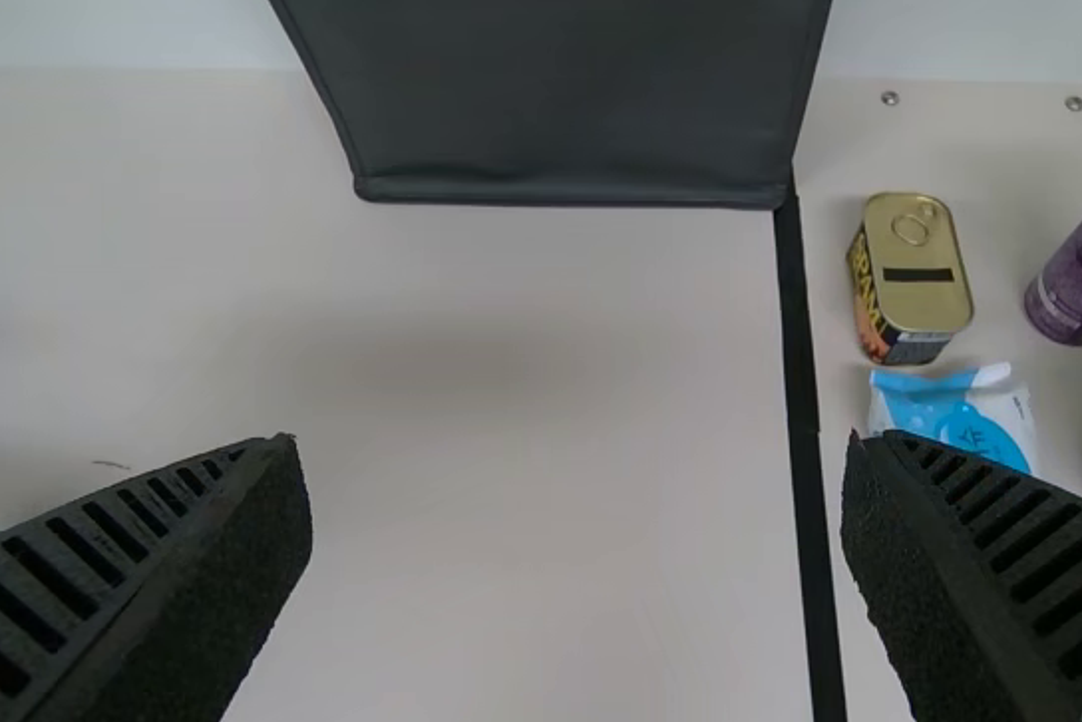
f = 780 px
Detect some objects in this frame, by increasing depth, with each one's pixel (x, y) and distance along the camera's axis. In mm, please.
- blue white packet: [983, 410]; 422 mm
- gold rectangular tin can: [911, 291]; 459 mm

